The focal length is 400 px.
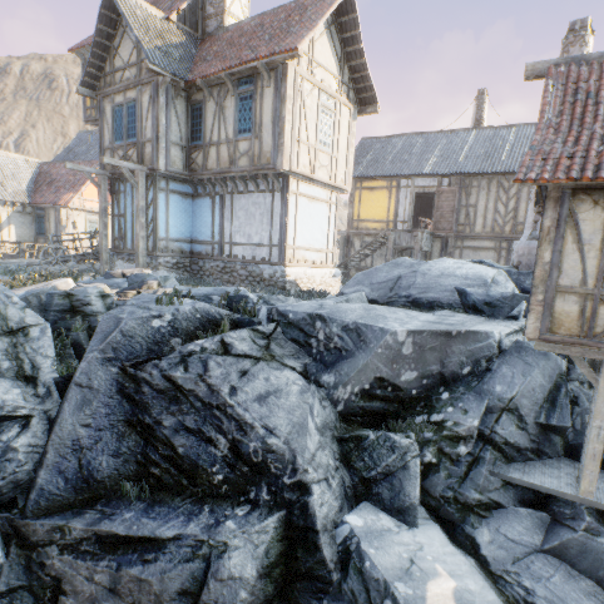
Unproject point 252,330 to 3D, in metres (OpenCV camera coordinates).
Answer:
(-0.99, 0.60, 8.31)

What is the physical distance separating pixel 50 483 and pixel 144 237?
9.87 metres

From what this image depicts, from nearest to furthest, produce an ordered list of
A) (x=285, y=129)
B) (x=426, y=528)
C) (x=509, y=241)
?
(x=426, y=528)
(x=285, y=129)
(x=509, y=241)

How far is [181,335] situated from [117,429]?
2.13m

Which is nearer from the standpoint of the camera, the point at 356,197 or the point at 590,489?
the point at 590,489

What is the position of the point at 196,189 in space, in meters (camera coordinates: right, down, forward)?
(-4.04, -4.28, 16.18)

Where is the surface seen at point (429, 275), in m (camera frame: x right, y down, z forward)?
(3.57, -0.73, 11.04)

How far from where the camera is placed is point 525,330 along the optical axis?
308 inches

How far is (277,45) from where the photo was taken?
12.4m

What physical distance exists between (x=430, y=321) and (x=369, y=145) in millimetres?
18446

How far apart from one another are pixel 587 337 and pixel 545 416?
2.49 metres

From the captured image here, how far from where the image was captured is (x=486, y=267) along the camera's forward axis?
36.2 feet

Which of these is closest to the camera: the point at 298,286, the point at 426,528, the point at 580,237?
the point at 580,237

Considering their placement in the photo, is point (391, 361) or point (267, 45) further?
point (267, 45)

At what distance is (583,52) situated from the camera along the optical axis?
10687 mm

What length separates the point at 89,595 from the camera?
641cm

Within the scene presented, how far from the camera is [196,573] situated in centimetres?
608

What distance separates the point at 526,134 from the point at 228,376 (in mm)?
19962

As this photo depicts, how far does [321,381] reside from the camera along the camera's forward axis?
323 inches

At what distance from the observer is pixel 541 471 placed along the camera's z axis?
27.4 feet

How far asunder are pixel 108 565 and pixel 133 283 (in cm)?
687

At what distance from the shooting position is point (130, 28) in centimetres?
1423
